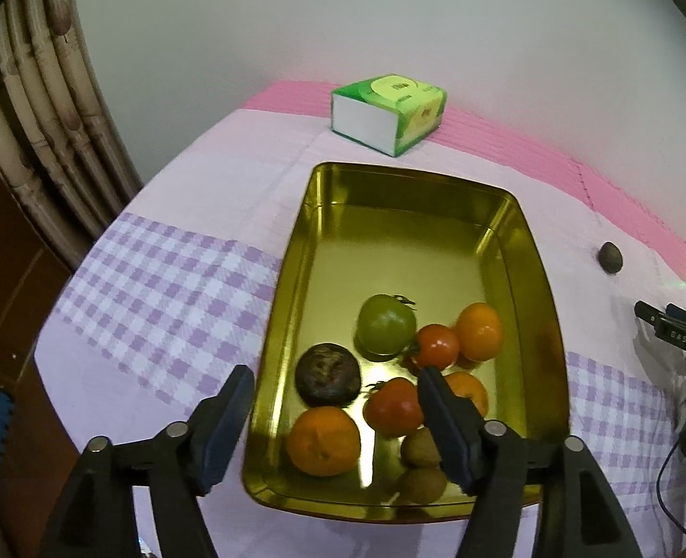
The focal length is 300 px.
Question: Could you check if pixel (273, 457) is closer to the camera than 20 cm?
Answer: yes

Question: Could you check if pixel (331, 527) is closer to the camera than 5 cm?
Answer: no

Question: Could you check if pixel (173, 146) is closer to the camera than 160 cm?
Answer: yes

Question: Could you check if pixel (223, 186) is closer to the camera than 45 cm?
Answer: yes

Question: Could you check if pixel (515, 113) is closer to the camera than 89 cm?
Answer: yes

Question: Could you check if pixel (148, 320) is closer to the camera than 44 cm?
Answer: yes

